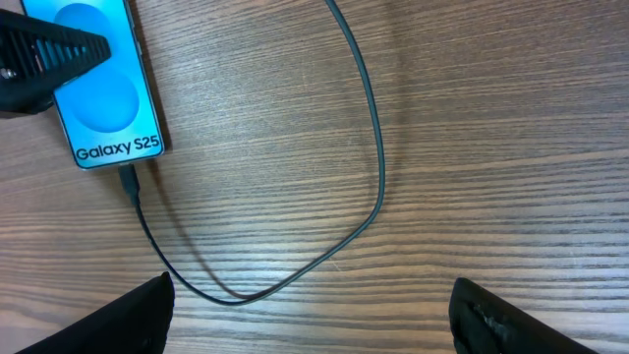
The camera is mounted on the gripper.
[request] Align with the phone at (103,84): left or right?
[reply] Left
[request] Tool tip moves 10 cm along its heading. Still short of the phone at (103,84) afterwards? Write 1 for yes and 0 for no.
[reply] 1
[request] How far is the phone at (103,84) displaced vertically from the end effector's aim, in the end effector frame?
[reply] 3.4 cm up
